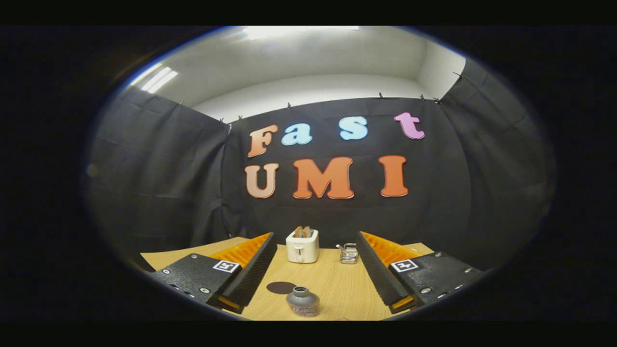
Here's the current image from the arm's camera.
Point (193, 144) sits 87.4 centimeters from the camera.
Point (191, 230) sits 74.5 centimeters from the camera.
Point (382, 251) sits 10.0 centimeters from the camera.
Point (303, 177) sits 100.0 centimeters from the camera.
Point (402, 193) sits 83.1 centimeters from the camera.
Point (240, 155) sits 117.1 centimeters from the camera.
